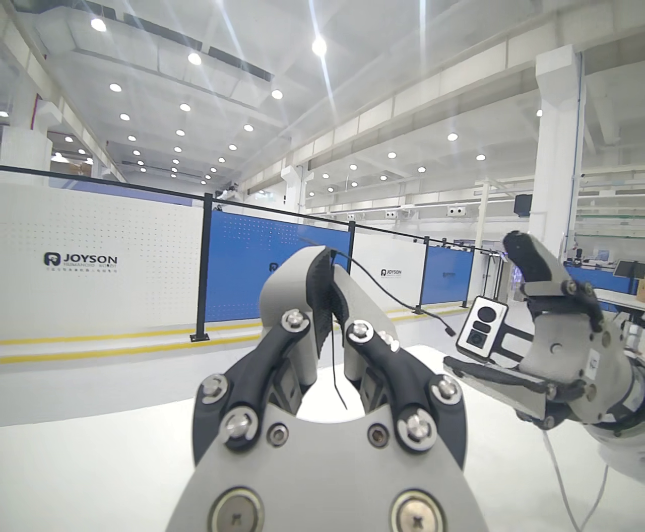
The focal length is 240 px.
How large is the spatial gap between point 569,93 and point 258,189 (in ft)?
24.150

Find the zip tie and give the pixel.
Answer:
(333, 363)

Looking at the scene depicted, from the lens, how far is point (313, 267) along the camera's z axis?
11.7 cm

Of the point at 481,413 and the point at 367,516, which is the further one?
the point at 481,413

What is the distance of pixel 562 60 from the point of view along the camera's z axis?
2.593 meters

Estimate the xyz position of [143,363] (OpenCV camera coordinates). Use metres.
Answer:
(-1.255, 0.663, 1.580)

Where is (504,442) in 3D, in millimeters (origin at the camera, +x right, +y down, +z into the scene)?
(339, 339, 433)

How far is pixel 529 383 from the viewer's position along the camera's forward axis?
0.168m

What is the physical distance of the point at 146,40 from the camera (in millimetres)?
3599

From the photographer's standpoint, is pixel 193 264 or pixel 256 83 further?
pixel 256 83

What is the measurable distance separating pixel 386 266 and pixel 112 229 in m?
2.685

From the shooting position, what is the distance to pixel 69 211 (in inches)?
57.60

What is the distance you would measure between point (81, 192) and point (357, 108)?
17.803 ft

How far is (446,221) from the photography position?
693.0cm

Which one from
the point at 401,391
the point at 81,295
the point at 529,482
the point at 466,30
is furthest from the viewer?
the point at 466,30

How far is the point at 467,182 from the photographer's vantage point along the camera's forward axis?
6.331 meters

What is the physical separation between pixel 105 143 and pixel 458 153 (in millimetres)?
9095

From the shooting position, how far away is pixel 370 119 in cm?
528.9
